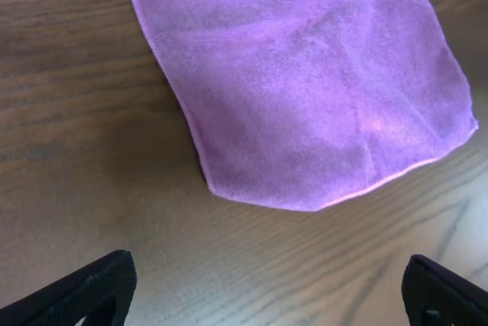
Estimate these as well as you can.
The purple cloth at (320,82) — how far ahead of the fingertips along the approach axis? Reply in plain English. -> 6.9 in from the fingertips.
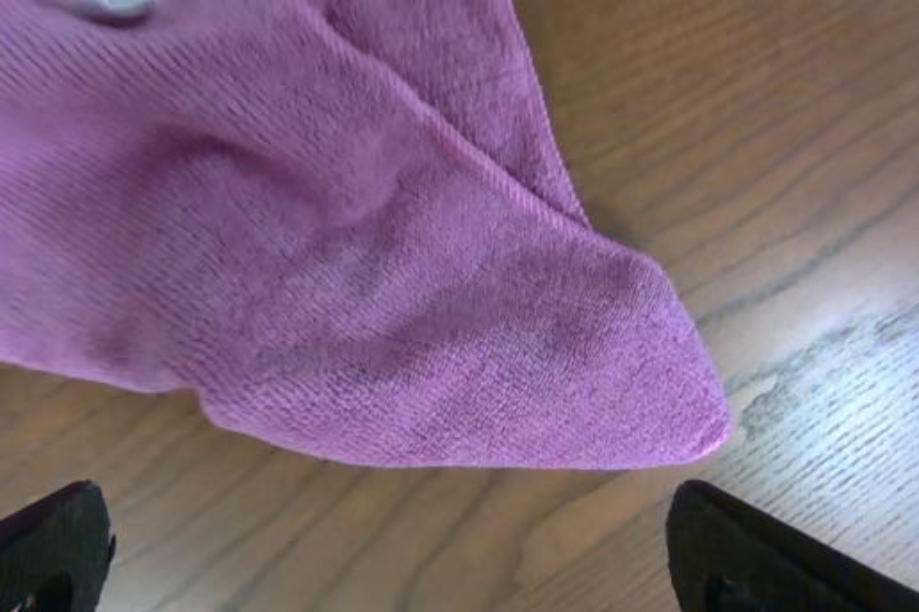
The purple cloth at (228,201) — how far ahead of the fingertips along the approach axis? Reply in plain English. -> 2.8 in from the fingertips.
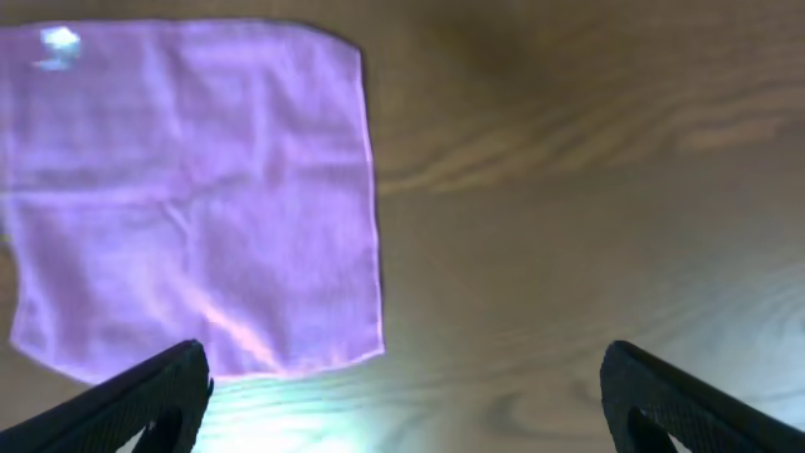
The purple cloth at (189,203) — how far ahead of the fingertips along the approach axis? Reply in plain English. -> 9.0 in from the fingertips.
